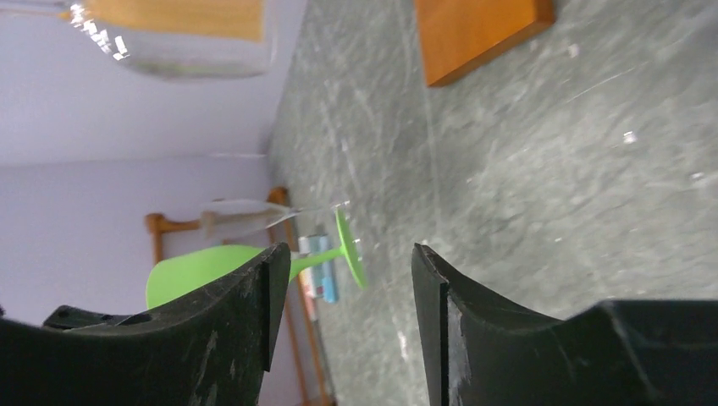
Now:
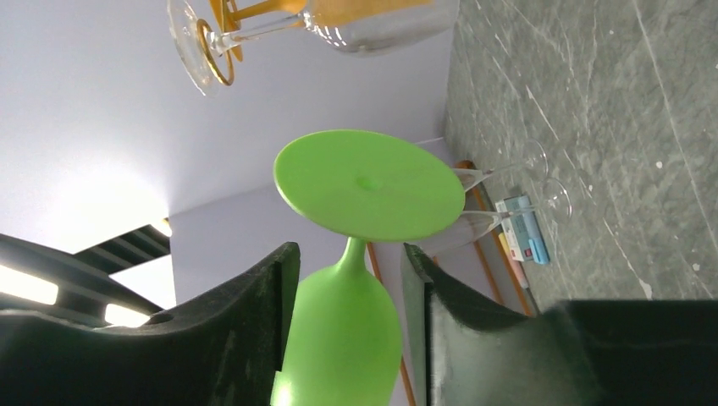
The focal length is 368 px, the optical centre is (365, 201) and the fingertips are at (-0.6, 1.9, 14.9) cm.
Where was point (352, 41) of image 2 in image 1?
[141, 59]
